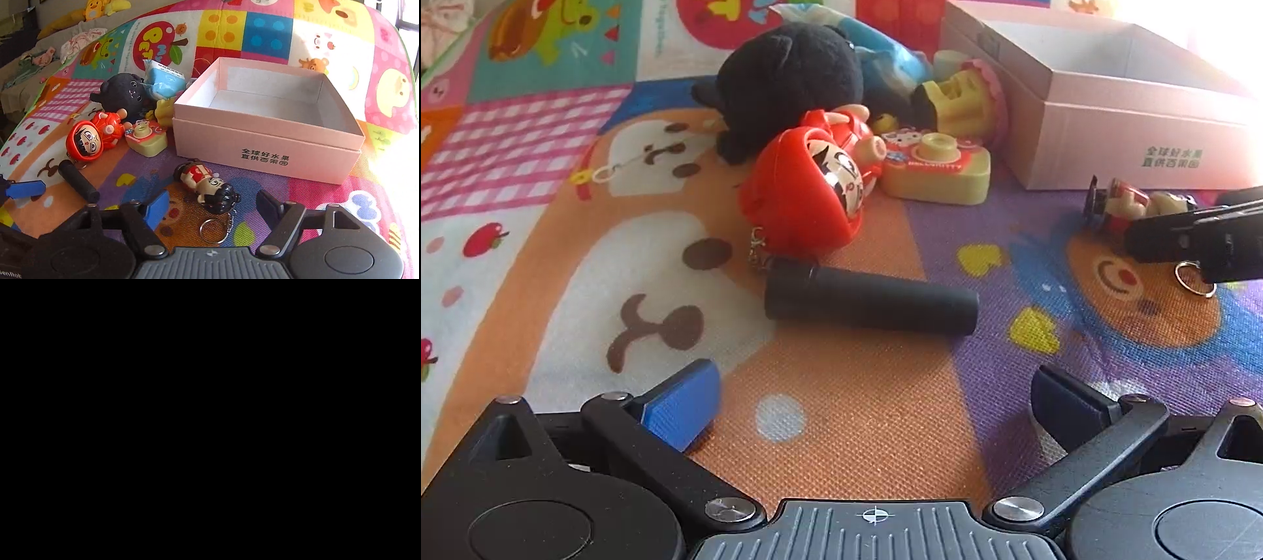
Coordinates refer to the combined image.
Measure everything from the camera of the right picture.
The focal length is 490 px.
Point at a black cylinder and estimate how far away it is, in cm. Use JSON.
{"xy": [869, 299], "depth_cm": 16.5}
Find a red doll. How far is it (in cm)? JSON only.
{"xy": [805, 195], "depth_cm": 17.4}
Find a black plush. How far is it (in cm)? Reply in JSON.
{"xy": [786, 88], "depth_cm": 23.2}
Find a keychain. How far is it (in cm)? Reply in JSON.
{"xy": [1120, 205], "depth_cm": 20.5}
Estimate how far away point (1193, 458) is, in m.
0.065
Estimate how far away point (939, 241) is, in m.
0.217
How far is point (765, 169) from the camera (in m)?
0.180
